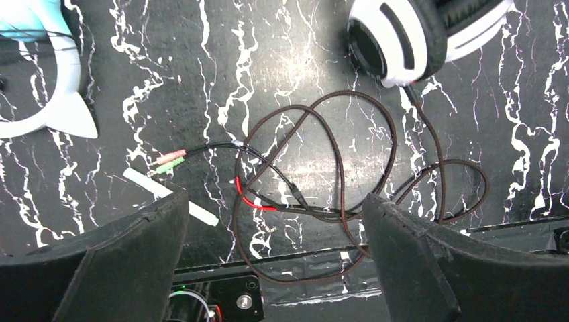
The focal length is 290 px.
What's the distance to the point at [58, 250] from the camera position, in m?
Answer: The point at [58, 250] sits about 0.076 m away.
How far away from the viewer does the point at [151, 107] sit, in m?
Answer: Depth: 0.334 m.
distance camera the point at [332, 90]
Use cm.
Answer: Approximately 34.3 cm.
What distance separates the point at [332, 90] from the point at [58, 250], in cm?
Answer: Just about 31.3 cm.
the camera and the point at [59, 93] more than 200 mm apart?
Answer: Yep.
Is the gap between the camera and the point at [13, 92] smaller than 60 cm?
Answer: Yep.
